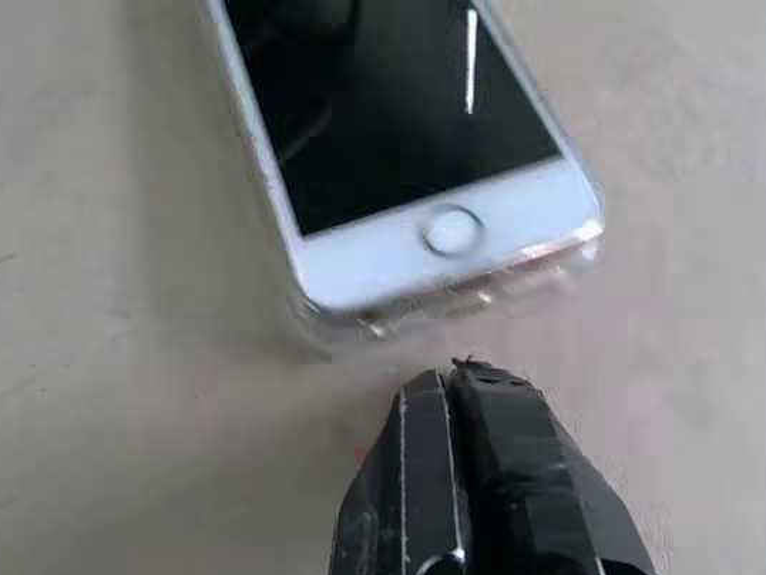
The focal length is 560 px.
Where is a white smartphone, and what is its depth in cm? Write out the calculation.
Pixel: (426, 185)
Opposite edges: (264, 179), (536, 90)
Span in the image = sqrt((536 - 264)^2 + (179 - 90)^2) = 286 px
Real span: about 5.5 cm
Depth = focal length * real span / span in the image = 560 * 5.5 / 286 = 10.8 cm
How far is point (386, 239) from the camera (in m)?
0.096
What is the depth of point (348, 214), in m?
0.098
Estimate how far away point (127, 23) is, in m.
0.130
